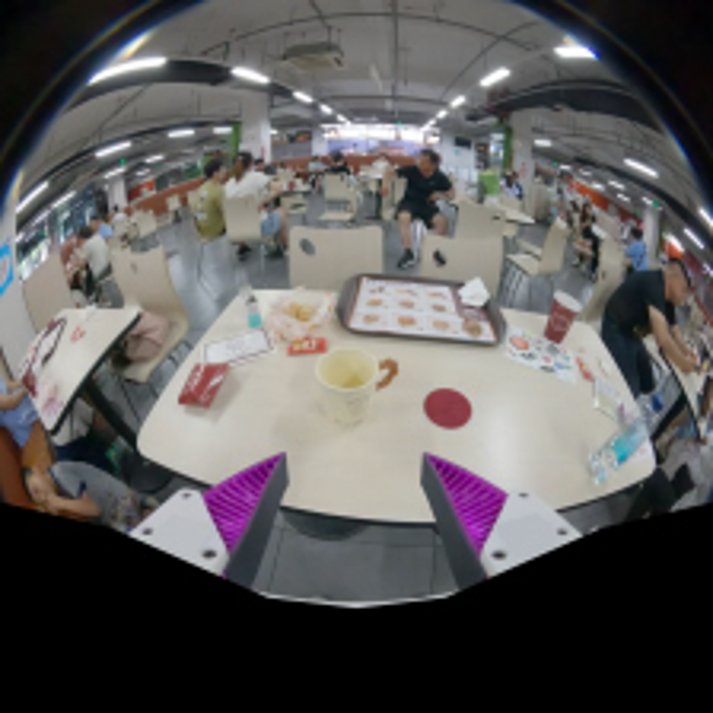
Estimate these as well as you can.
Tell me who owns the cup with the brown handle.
I can't tell who owns the cup from a photo.
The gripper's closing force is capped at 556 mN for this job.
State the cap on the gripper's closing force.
The closing force is capped at 556 mN.
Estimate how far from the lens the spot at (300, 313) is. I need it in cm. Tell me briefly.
63.5 cm from the camera.
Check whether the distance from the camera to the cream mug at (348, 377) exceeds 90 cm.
No
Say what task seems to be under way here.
The gripper seems to be lined up with the items on a dining table, perhaps to pick up the cup in front of it.
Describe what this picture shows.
A two-jawed gripper with purple ribbed pads faces a pale table holding a cup, a tray, a red disc and food packaging, in a busy dining hall with people seated in the background.
